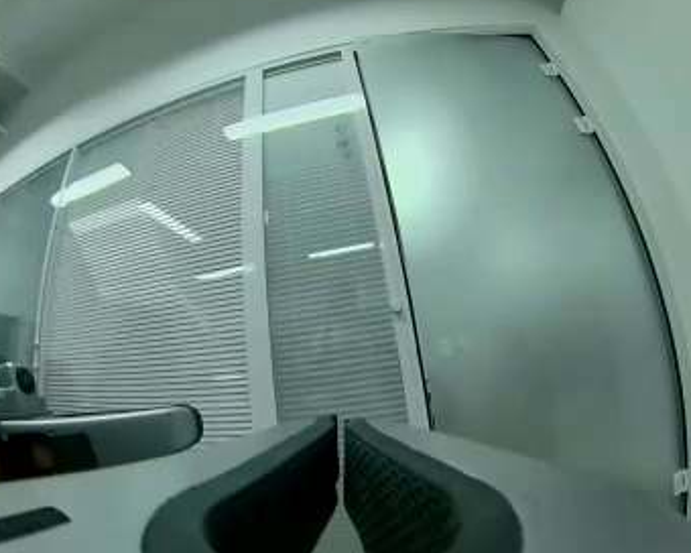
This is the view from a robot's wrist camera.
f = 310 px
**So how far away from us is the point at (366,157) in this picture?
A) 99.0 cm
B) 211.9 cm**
A) 99.0 cm

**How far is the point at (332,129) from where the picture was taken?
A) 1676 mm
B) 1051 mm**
B) 1051 mm

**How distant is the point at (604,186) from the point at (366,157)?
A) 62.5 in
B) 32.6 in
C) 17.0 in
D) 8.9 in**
B) 32.6 in

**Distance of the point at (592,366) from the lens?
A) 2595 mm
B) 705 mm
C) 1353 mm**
B) 705 mm

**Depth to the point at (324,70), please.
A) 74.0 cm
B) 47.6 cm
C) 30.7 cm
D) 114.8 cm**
D) 114.8 cm

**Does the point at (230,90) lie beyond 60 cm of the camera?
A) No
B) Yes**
B) Yes

